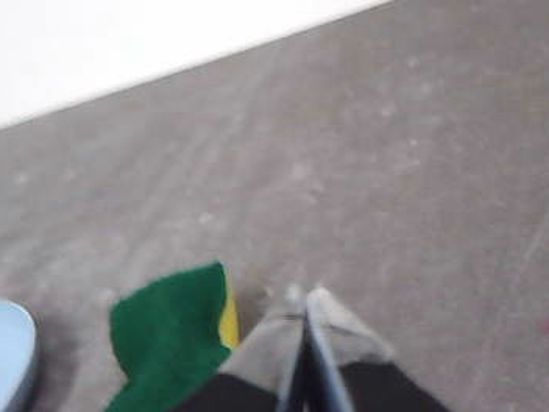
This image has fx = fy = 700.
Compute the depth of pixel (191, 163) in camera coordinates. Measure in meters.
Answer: Seen from the camera, pixel (191, 163) lies at a depth of 0.603 m.
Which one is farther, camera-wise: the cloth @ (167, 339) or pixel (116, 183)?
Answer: Ranking the cloth @ (167, 339) and pixel (116, 183) by depth, the farther comes out as pixel (116, 183).
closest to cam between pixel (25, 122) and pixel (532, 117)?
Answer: Between pixel (25, 122) and pixel (532, 117), the lens is nearest to pixel (532, 117).
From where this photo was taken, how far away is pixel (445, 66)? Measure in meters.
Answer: The camera's distance to pixel (445, 66) comes out to 0.557 m.
